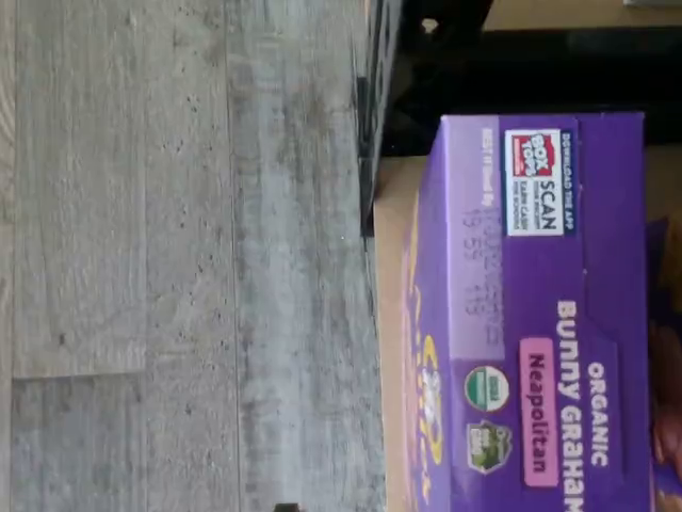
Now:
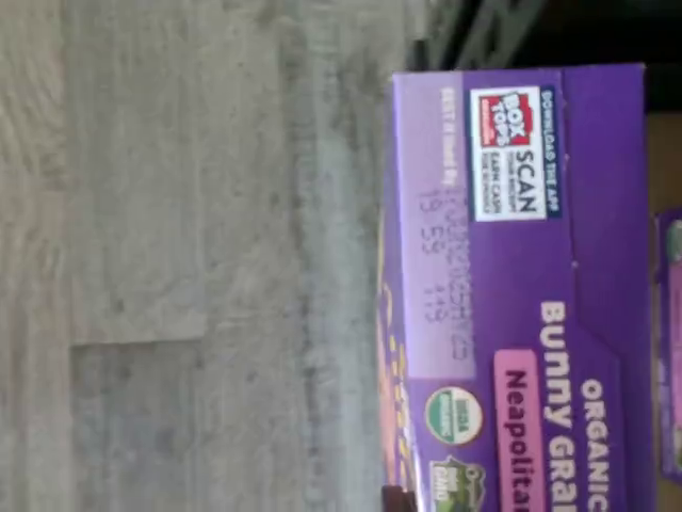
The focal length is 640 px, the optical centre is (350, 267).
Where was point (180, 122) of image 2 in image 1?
[127, 155]
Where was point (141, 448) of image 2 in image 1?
[77, 482]
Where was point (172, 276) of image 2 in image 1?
[113, 308]
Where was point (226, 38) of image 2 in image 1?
[175, 75]
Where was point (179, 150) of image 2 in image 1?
[125, 183]
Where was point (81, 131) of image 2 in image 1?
[30, 165]
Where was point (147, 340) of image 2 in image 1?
[87, 372]
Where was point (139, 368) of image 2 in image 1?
[77, 400]
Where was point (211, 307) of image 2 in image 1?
[152, 339]
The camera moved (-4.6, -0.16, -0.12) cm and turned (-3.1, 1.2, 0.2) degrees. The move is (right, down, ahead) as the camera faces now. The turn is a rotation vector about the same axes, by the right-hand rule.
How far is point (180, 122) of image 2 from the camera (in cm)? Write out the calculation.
Match in image 1: (127, 155)
Lens distortion: small
With the camera's turn undone = (127, 155) rotated by (3.1, -1.2, -0.2) degrees = (109, 119)
Shift in x = 109 - 180 = -71 px
Pixels from centre = 109 - 350 = -241 px
Depth = (focal length * move right - pixels from centre * move ahead) / shift = (640 * (-4.6) - (-241) * (-0.12)) / (-71) = (-2944 - 28.92) / (-71) = -2972.92 / (-71) = 41.9 cm
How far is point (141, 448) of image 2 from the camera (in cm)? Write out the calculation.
Match in image 1: (77, 482)
Lens distortion: small
With the camera's turn undone = (77, 482) rotated by (3.1, -1.2, -0.2) degrees = (66, 447)
Shift in x = 66 - 141 = -75 px
Pixels from centre = 66 - 350 = -284 px
Depth = (focal length * move right - pixels from centre * move ahead) / shift = (640 * (-4.6) - (-284) * (-0.12)) / (-75) = (-2944 - 34.08) / (-75) = -2978.08 / (-75) = 39.7 cm
